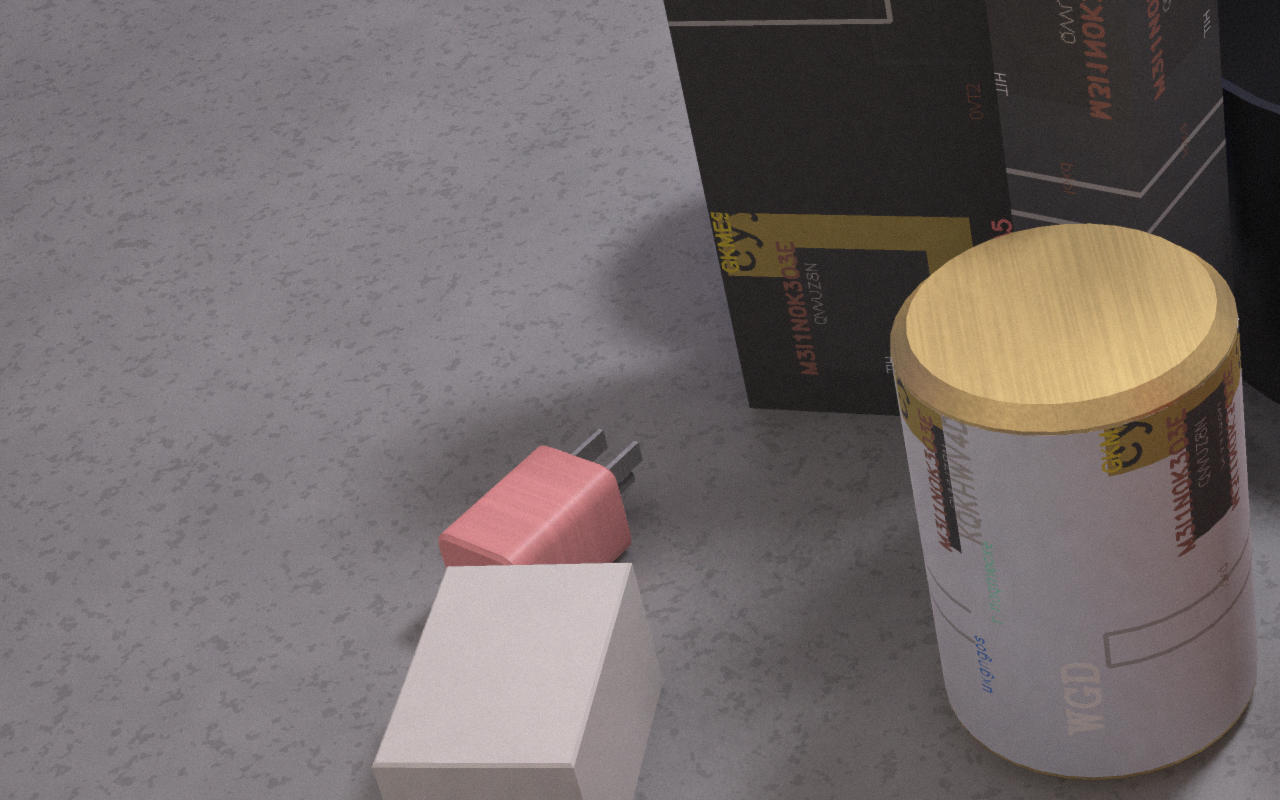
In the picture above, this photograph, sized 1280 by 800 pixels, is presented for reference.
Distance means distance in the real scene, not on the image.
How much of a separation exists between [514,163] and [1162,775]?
36.7 cm

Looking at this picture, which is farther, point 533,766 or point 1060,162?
point 1060,162

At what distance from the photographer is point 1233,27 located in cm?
68.8

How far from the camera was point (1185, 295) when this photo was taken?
50.4cm

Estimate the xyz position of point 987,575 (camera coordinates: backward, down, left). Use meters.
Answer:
(-0.516, 0.038, -0.076)

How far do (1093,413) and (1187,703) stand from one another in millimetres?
88

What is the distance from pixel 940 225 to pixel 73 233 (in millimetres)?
361

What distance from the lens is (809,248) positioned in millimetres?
643

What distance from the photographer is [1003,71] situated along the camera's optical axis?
55.6 cm

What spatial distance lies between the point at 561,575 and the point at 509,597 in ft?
0.045

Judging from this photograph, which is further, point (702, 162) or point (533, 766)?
point (702, 162)

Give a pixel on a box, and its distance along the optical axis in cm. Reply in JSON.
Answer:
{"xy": [525, 688], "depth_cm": 54.8}

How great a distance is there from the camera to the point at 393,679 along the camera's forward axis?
2.044 feet

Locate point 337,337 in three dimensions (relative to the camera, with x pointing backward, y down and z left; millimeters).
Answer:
(-760, -20, 97)

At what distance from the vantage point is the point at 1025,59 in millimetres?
550

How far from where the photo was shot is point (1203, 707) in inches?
21.08

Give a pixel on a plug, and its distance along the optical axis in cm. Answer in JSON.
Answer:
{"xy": [549, 511], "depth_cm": 62.0}

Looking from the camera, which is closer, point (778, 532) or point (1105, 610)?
point (1105, 610)

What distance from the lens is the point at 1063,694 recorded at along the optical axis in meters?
0.528
